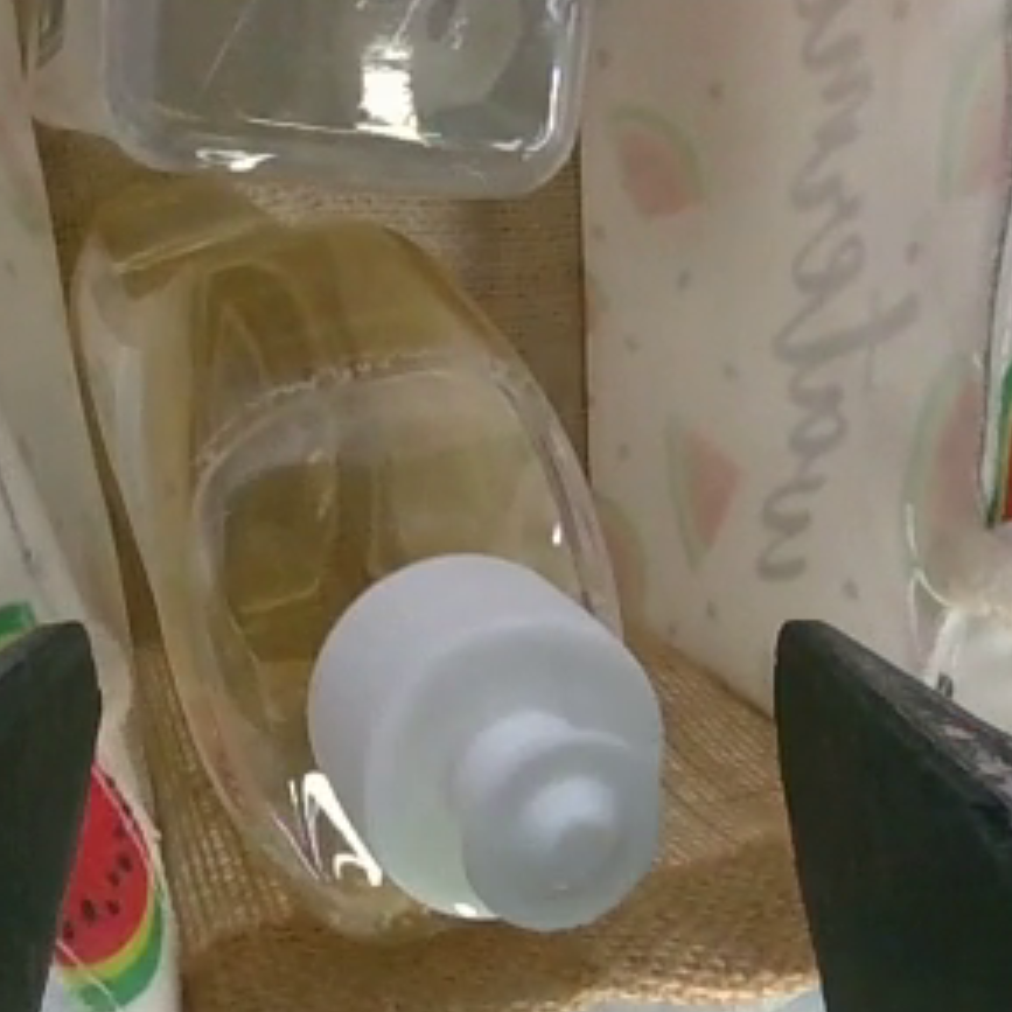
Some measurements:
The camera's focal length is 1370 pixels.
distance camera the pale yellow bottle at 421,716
It's 11.9 cm away.
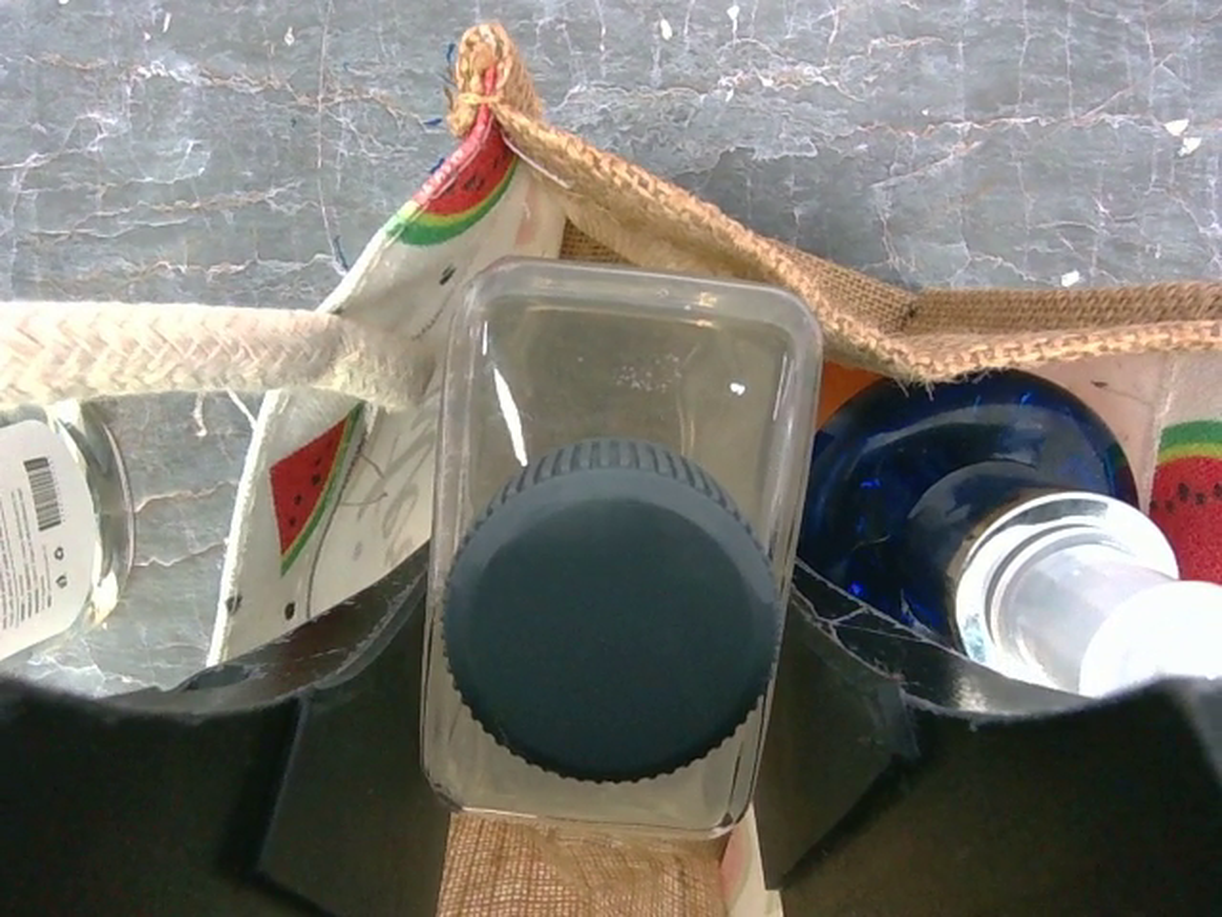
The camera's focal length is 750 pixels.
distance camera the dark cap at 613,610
It's 8.7 cm away.
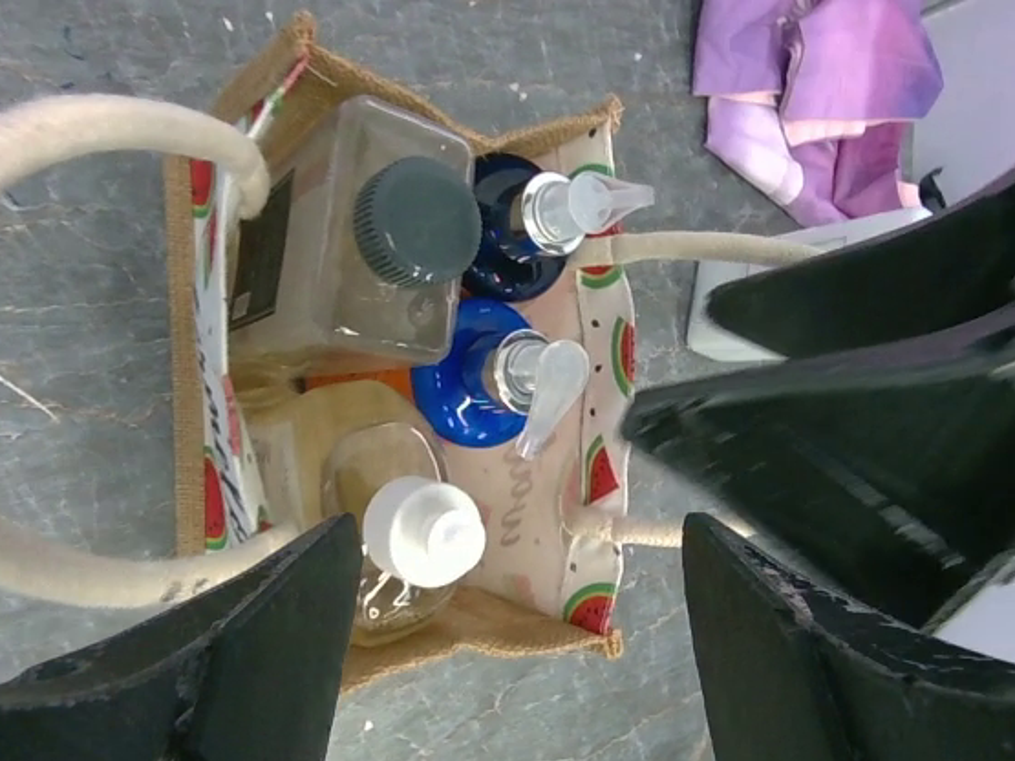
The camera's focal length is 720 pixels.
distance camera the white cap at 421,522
It's 19.9 cm away.
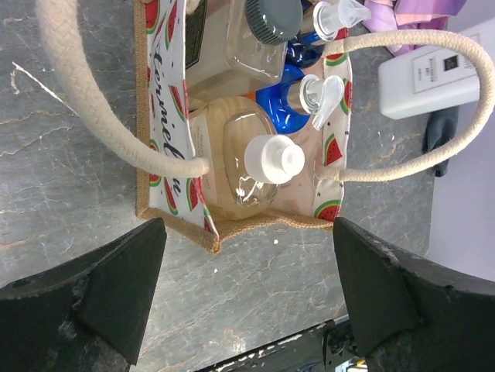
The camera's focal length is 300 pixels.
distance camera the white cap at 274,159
It's 17.9 cm away.
